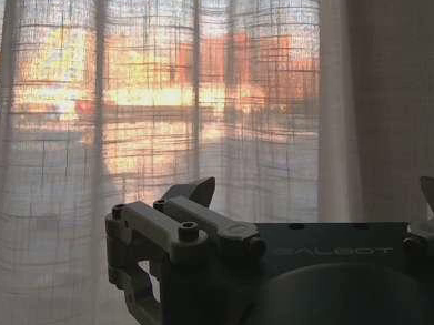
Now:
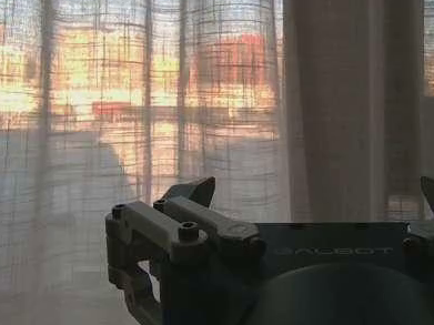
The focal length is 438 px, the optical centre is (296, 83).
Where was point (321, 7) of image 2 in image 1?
[384, 10]
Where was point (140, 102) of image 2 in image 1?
[190, 108]
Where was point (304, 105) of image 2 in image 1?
[364, 111]
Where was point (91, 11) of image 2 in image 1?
[140, 13]
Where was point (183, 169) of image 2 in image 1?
[233, 176]
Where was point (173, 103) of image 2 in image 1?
[221, 110]
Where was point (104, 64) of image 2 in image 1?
[155, 69]
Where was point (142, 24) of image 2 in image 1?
[192, 27]
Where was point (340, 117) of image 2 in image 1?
[405, 122]
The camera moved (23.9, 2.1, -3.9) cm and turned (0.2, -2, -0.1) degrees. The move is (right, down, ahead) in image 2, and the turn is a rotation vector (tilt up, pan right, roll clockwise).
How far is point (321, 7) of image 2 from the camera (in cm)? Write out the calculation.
In image 1: (384, 10)
Lens distortion: small
Corrected for the turn = (384, 10) rotated by (-0.2, 2, 0.1) degrees = (400, 11)
Shift in x = 400 - 321 = 79 px
Pixels from centre = 400 - 296 = 104 px
Depth = (focal length · move right - pixels from centre · move ahead) / shift = (438 · 23.9 - 104 · (-3.9)) / 79 = (10468.2 - (-405.6)) / 79 = 10873.8 / 79 = 137.6 cm
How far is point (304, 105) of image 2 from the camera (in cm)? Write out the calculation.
In image 1: (364, 111)
Lens distortion: small
Corrected for the turn = (364, 111) rotated by (-0.2, 2, 0.1) degrees = (380, 113)
Shift in x = 380 - 304 = 76 px
Pixels from centre = 380 - 296 = 84 px
Depth = (focal length · move right - pixels from centre · move ahead) / shift = (438 · 23.9 - 84 · (-3.9)) / 76 = (10468.2 - (-327.6)) / 76 = 10795.8 / 76 = 142.0 cm
